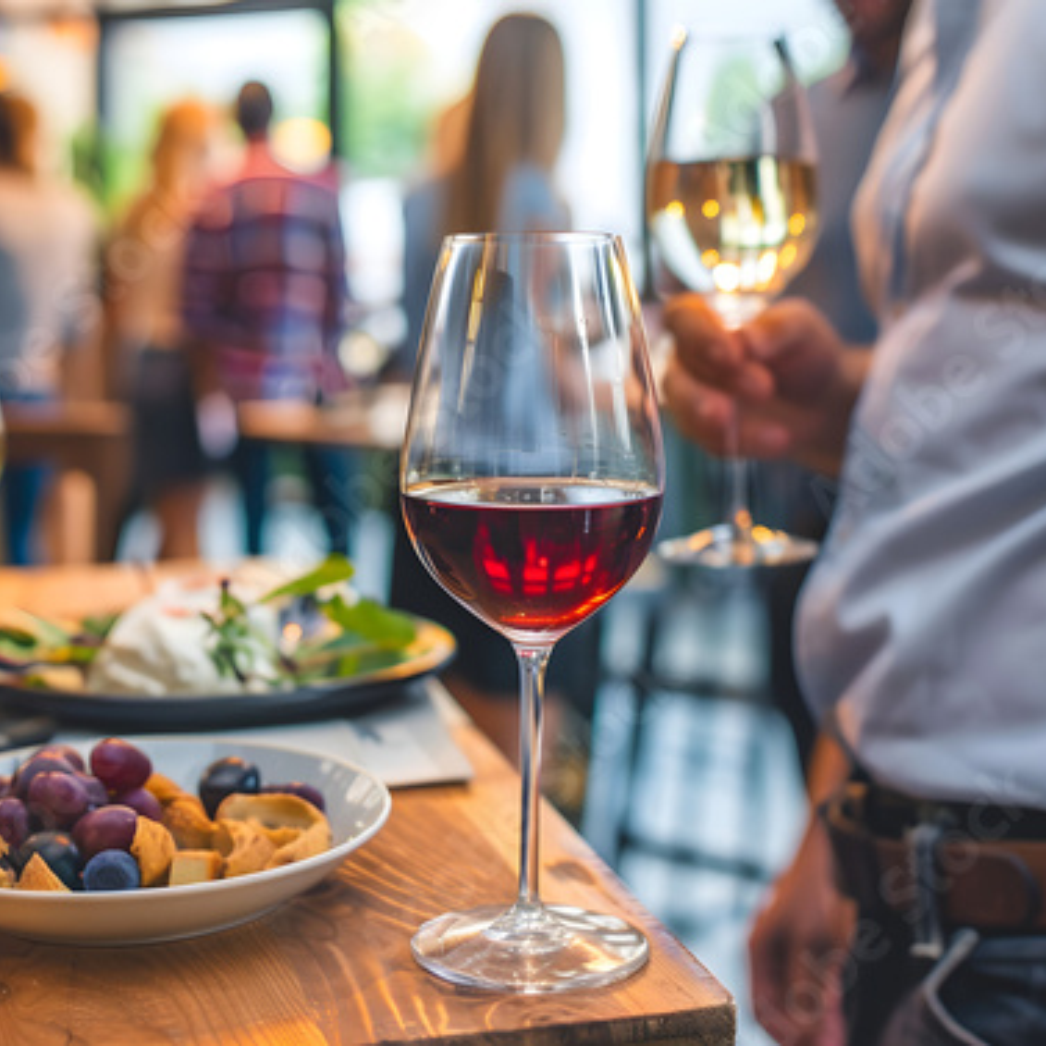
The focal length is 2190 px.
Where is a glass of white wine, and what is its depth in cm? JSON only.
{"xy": [731, 223], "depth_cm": 95.8}
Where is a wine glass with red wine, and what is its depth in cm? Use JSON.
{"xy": [534, 523], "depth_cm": 67.1}
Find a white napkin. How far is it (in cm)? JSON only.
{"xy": [362, 736], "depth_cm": 85.3}
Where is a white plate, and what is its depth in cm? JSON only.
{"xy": [129, 905], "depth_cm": 64.6}
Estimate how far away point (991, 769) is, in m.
0.891
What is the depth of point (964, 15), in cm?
96.6
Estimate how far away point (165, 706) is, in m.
0.830
